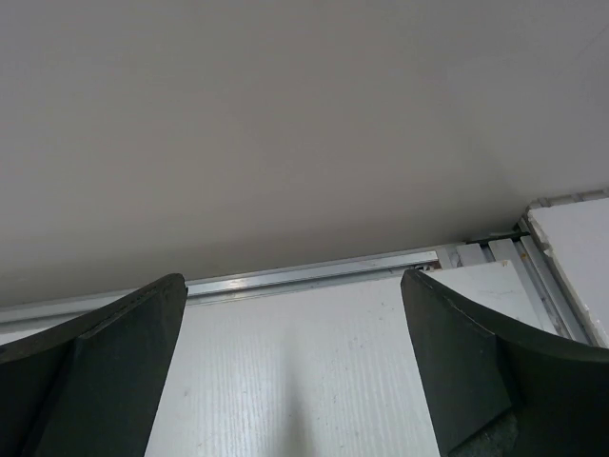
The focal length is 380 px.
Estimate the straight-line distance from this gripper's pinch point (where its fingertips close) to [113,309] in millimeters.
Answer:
66

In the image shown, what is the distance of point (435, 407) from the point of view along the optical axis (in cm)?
11.4

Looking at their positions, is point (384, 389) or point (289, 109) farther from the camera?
point (384, 389)

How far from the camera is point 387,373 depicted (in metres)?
0.267

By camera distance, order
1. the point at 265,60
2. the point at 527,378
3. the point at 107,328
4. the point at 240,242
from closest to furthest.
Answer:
the point at 527,378 < the point at 107,328 < the point at 265,60 < the point at 240,242

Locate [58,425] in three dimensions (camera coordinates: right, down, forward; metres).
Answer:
(-0.049, 0.038, 0.073)

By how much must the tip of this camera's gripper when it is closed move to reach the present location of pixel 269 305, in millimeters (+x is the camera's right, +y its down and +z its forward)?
(-24, 40, 151)

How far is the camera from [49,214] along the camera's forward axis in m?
0.275

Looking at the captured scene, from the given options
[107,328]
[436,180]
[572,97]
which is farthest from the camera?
[436,180]

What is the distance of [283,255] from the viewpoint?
0.361m

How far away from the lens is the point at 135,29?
0.179 meters

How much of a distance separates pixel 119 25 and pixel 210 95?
5.5 cm

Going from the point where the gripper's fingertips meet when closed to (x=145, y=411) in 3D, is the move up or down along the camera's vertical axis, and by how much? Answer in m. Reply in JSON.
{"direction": "down", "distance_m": 0.035}

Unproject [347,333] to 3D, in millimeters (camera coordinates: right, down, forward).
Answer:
(31, 78, 285)

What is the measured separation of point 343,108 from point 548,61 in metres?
0.125

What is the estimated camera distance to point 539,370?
6.3 centimetres

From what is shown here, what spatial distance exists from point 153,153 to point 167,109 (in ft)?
0.124

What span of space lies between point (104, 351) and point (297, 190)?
0.214 m

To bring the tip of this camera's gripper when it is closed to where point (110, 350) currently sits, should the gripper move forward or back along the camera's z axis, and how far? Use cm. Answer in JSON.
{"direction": "back", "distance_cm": 5.6}

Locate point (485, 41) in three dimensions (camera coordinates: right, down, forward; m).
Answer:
(0.100, -0.106, 0.208)

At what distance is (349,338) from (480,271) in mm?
124

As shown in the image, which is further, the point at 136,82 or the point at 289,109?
the point at 289,109

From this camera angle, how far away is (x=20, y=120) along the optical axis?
0.688ft

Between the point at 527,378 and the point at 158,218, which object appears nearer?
the point at 527,378

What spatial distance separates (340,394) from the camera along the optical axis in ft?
0.857

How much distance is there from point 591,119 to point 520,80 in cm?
8.3

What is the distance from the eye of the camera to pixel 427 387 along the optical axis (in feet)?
0.396
